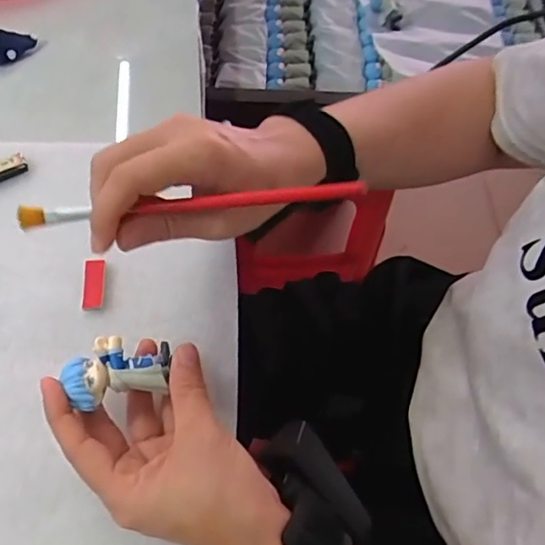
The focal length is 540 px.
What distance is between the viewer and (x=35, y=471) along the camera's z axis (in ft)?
1.00

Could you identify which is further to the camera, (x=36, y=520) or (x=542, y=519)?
(x=36, y=520)

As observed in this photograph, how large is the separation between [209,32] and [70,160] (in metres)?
0.41

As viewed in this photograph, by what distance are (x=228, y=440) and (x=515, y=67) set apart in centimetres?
28.2

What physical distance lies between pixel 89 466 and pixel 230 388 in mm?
97

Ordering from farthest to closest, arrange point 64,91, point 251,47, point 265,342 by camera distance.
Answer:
point 251,47 > point 265,342 > point 64,91

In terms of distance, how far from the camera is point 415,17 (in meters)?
0.74

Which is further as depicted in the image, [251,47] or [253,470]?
[251,47]

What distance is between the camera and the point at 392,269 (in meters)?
0.60

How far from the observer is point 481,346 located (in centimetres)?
32.1

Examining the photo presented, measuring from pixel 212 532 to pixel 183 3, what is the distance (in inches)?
17.10

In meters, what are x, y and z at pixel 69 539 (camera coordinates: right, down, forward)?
(-0.111, 0.146, 0.293)

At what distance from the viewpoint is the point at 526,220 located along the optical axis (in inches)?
12.53

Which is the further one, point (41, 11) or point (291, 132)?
point (41, 11)

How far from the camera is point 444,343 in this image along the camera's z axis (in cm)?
39.8

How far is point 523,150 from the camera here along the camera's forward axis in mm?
354

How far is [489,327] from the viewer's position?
12.27 inches

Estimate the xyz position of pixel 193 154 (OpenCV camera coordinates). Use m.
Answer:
(-0.037, -0.055, 0.243)

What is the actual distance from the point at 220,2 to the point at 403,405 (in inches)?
22.91

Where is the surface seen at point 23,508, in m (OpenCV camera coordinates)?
(-0.141, 0.132, 0.298)

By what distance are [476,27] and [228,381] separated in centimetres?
65.9

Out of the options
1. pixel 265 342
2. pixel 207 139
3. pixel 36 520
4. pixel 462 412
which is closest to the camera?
pixel 207 139

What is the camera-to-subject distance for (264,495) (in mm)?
270
